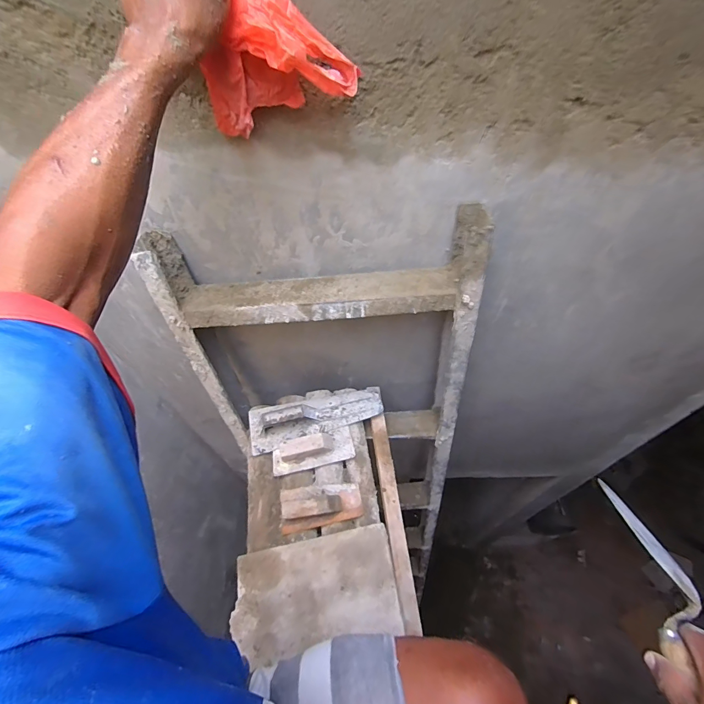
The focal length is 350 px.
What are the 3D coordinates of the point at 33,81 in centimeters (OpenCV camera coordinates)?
(-35.6, -30.3, 39.7)

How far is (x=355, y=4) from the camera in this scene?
353 millimetres

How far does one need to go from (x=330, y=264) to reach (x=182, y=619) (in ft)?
1.646

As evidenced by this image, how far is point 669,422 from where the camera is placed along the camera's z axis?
3.652 feet

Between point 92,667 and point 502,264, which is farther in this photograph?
point 502,264

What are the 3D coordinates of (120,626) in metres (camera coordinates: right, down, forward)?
(-0.131, 0.155, 0.201)

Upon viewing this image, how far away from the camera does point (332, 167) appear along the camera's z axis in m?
0.479

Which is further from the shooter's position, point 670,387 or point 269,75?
point 670,387

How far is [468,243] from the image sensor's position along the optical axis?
1.609 ft

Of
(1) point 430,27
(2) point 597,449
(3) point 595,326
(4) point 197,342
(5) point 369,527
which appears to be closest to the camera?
(1) point 430,27

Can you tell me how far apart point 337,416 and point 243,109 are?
1.927 ft

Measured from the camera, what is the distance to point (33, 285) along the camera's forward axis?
22.8 centimetres

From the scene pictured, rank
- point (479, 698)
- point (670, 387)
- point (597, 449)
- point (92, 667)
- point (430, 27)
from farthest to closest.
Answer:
point (597, 449)
point (670, 387)
point (430, 27)
point (479, 698)
point (92, 667)

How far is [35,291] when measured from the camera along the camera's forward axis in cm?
22.9

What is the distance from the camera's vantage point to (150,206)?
0.513 m

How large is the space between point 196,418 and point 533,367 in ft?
3.253

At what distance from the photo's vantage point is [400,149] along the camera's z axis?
46.2cm

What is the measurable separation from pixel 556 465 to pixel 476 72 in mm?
1513

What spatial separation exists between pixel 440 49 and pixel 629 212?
1.257ft

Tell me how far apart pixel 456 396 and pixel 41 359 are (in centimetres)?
66.1

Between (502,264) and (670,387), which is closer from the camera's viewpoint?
(502,264)

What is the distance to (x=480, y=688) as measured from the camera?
0.296 m

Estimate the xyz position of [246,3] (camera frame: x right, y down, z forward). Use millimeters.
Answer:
(-94, -309, 314)
